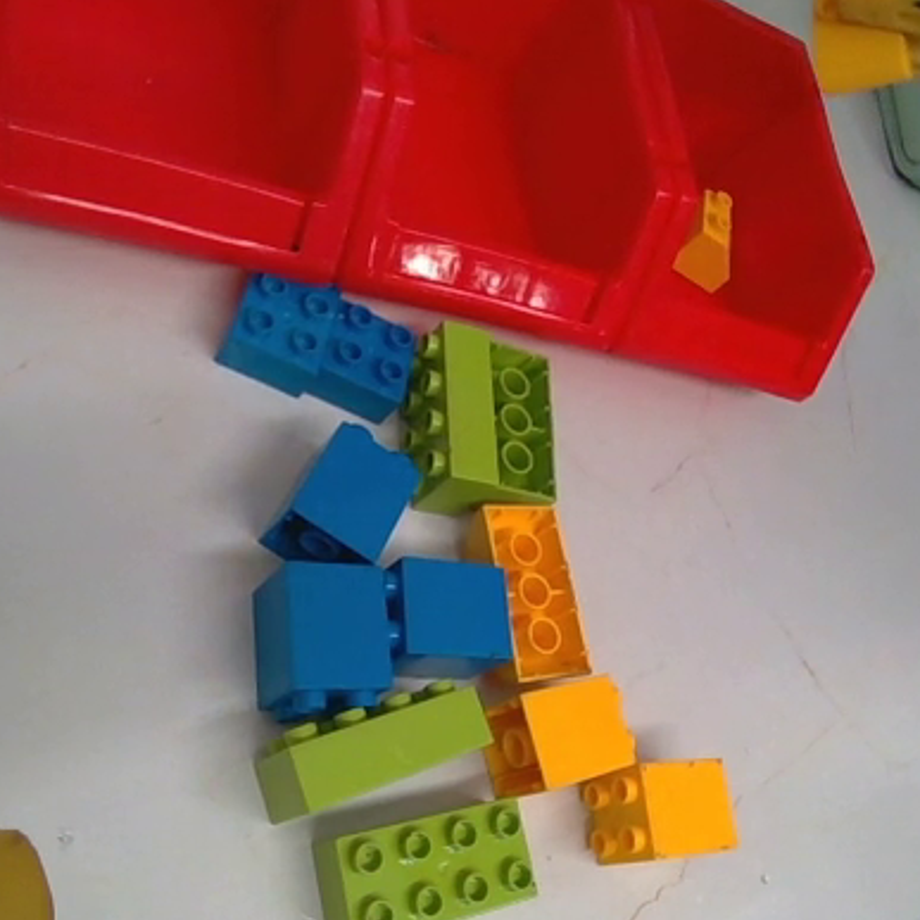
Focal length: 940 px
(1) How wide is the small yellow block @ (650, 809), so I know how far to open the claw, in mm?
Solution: It's about 30 millimeters across.
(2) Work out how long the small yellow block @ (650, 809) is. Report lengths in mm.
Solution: About 49 millimeters, I think.
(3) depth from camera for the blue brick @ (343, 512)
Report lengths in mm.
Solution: It's roughly 289 millimeters from the lens.
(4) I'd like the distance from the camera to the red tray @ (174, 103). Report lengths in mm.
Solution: About 346 millimeters from the camera.
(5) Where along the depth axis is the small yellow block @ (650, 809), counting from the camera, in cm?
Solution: Estimated at 31.0 centimeters.
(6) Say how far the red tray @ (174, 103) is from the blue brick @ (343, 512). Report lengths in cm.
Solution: About 17.9 centimeters.
